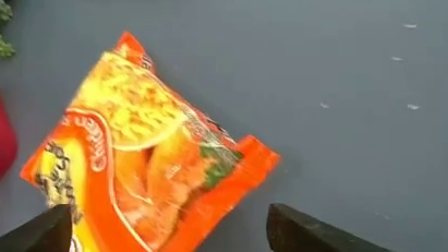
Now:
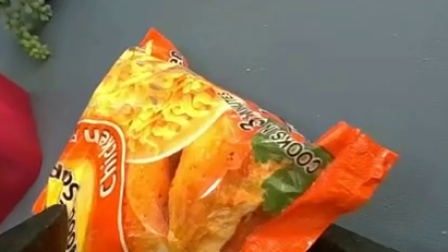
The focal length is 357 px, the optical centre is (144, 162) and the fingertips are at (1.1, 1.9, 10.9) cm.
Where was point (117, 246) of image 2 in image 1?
[109, 206]
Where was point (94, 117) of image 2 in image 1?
[81, 106]
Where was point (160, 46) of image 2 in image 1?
[133, 49]
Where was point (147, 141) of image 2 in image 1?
[128, 134]
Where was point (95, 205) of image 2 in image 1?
[88, 176]
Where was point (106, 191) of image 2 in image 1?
[98, 168]
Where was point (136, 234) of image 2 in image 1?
[124, 198]
